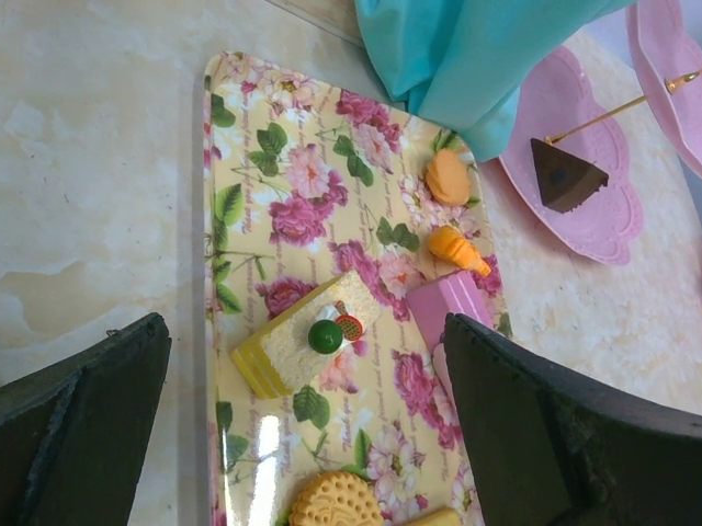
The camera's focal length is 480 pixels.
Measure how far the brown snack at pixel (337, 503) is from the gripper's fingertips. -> 4.2 inches
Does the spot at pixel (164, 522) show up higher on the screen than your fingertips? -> no
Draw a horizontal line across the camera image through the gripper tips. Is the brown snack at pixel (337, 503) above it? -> no
